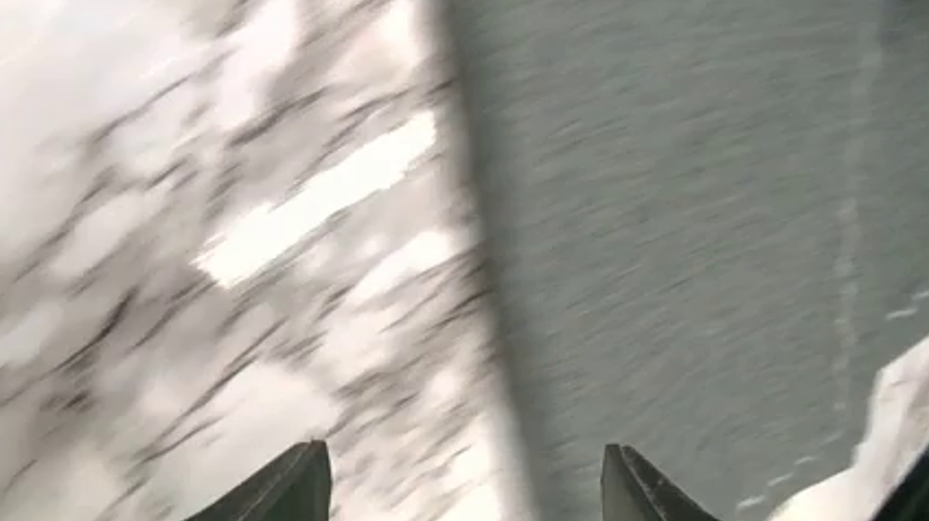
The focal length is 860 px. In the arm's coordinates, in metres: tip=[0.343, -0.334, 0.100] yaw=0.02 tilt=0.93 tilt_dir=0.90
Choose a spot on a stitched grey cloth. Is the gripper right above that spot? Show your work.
Stitched grey cloth: at (706, 18)
Spot straight below the gripper: (279, 390)
Error right in the image ~ 0.144 m
Error up in the image ~ 0.097 m
Image right, in the arm's axes = (cos(yaw), sin(yaw)) = (cos(0.02), sin(0.02)) = (1.000, 0.020)
Image up, in the arm's axes = (-sin(yaw), cos(yaw)) = (-0.020, 1.000)
Move = error right * image right + error up * image up = 0.144 * (1.000, 0.020) + 0.097 * (-0.020, 1.000) = (0.142, 0.100) m
Goal = tip + move = (0.343, -0.334) + (0.142, 0.100) = (0.485, -0.234) m
Length of the move = sqrt(0.142**2 + 0.100**2) = 0.174 m
Lined up (within 0.02 m)? 0.174 >= 0.02, so no
